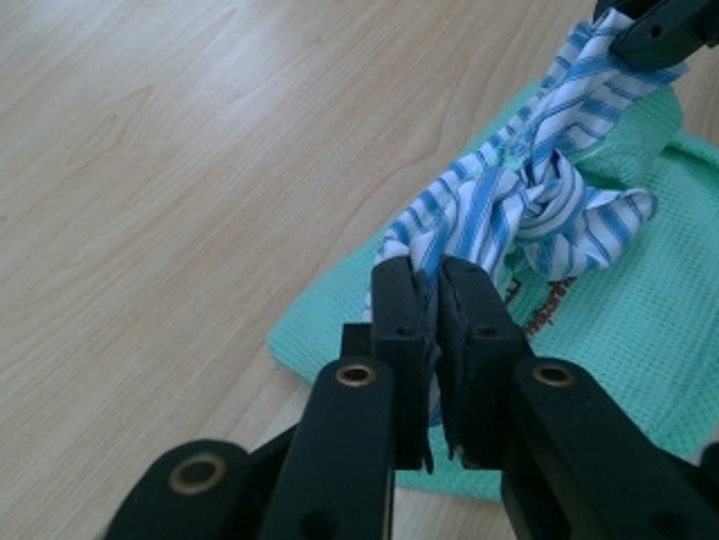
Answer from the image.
Length of the straight line joining the green waffle-weave cloth at (684, 313) and pixel (488, 46)? Answer: Approximately 0.163 metres.
Length of the straight line joining pixel (338, 196) and pixel (607, 75)? Answer: Approximately 0.118 metres.
Length of the straight line joining pixel (583, 52) and pixel (117, 399)? Answer: Approximately 0.202 metres.
Length of the straight line joining pixel (219, 73) and pixel (52, 439)? Answer: Approximately 0.194 metres.
